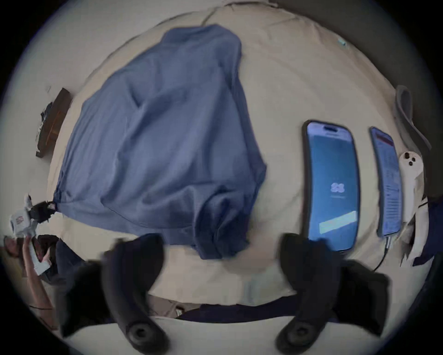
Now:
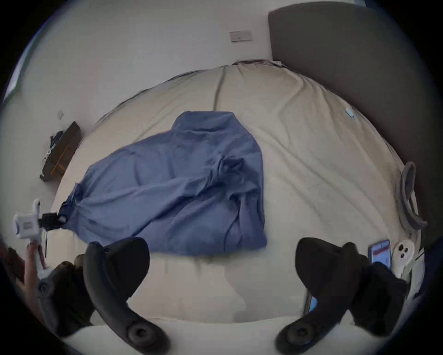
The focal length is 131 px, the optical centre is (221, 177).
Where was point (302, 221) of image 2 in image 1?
[283, 75]
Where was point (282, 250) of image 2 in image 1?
[264, 91]
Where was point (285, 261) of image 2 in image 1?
[270, 101]
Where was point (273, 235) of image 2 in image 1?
[252, 80]
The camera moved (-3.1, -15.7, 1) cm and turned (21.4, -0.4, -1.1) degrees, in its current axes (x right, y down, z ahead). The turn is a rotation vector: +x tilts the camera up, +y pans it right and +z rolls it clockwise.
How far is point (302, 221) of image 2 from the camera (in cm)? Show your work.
In image 1: (283, 75)
Lens distortion: too large to triangulate
Estimated depth ≈ 17.4 cm
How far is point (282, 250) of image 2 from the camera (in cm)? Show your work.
In image 1: (264, 91)
Lens distortion: too large to triangulate
Estimated depth ≈ 15.9 cm
